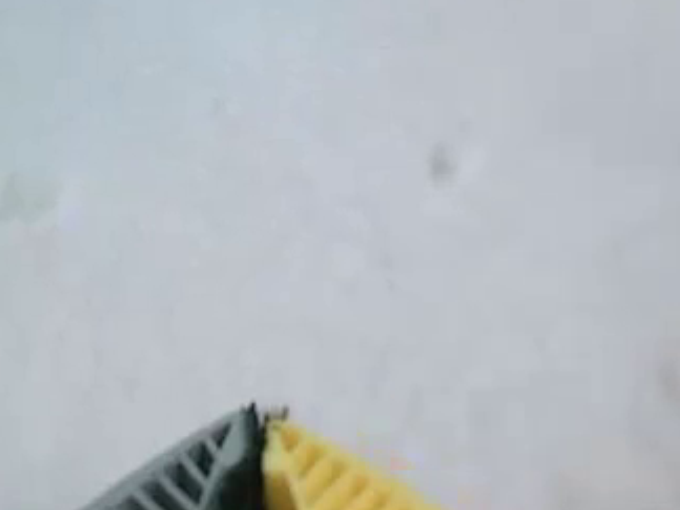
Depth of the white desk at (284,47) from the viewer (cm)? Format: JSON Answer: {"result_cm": 36.6}
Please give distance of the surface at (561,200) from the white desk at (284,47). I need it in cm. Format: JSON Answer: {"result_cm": 13.6}
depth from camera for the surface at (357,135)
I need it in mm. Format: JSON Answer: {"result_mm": 321}
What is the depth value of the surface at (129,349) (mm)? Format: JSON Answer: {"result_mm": 273}
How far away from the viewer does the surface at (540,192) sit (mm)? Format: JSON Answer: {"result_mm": 287}
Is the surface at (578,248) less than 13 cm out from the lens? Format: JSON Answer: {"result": false}
